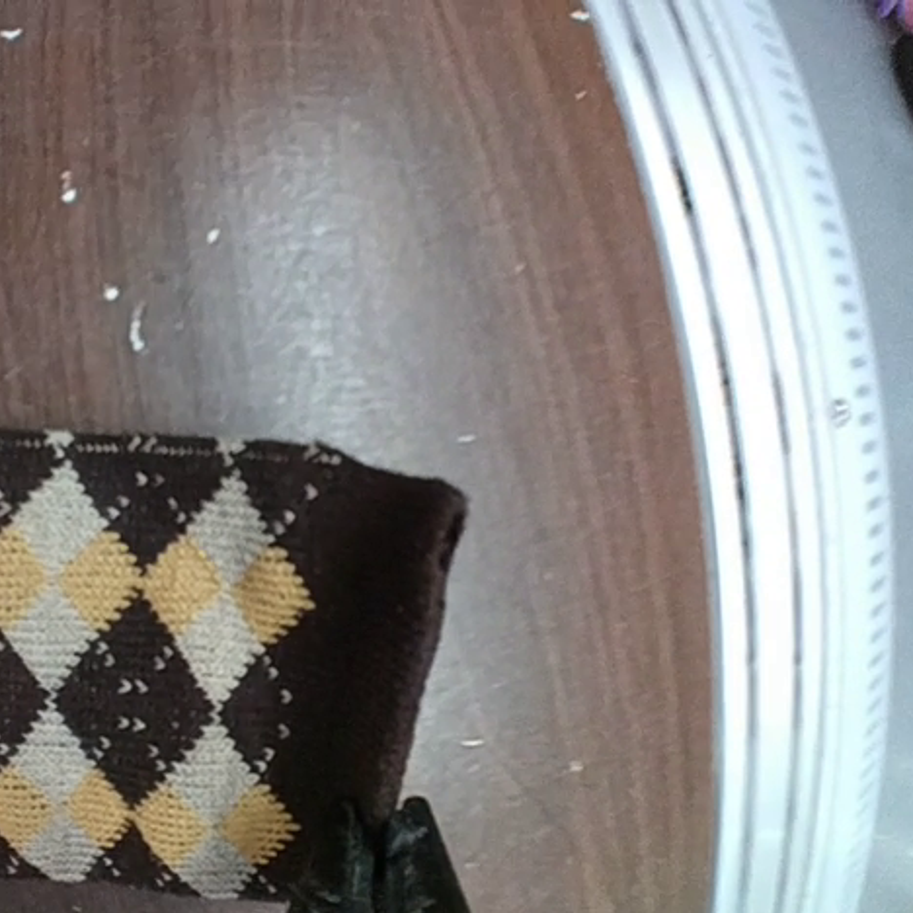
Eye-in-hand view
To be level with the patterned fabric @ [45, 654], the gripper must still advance 12 millimeters.
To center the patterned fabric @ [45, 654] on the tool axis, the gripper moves 54 millimeters left and 23 millimeters up.
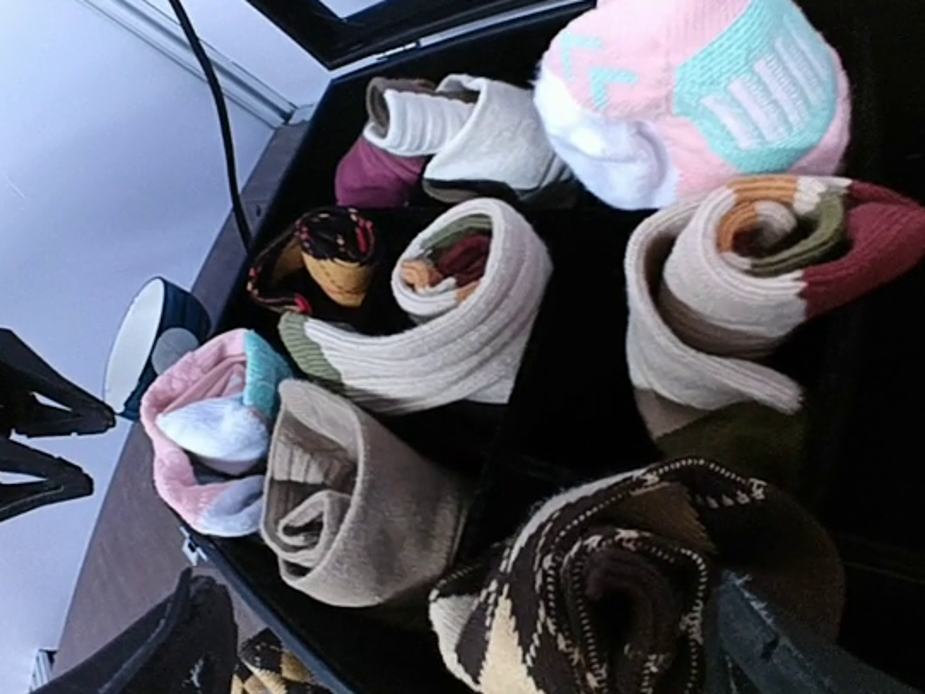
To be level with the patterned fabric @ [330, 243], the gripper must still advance 154 millimeters.
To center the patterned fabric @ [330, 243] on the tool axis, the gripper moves 51 millimeters left and 18 millimeters up.
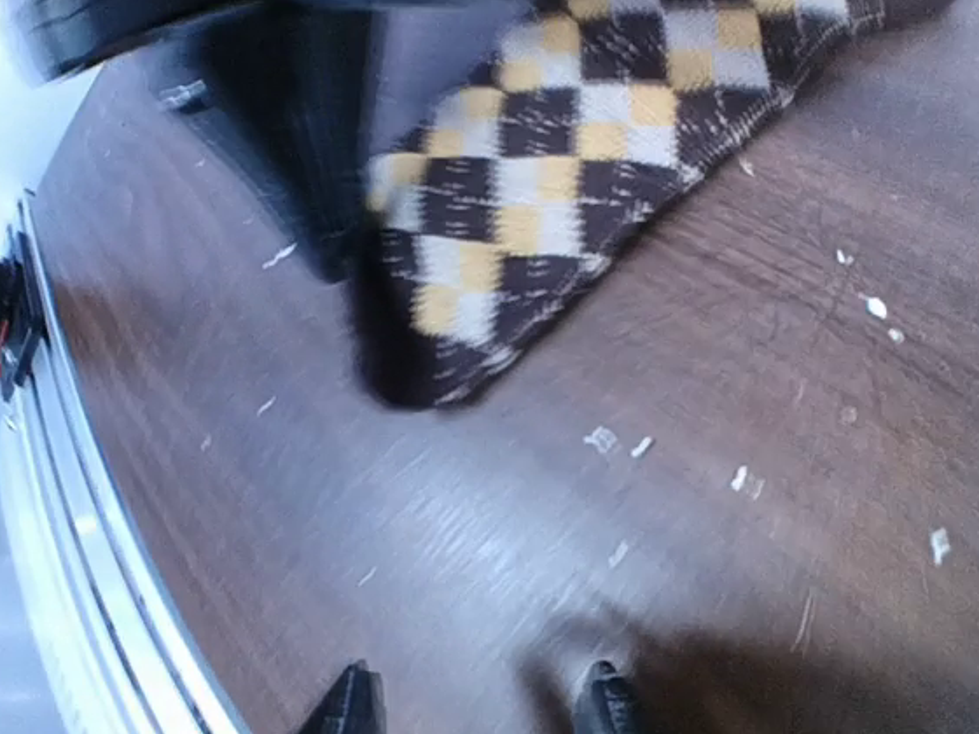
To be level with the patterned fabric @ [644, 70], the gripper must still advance 80 millimeters.
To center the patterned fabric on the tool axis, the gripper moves 40 millimeters right and 103 millimeters up.
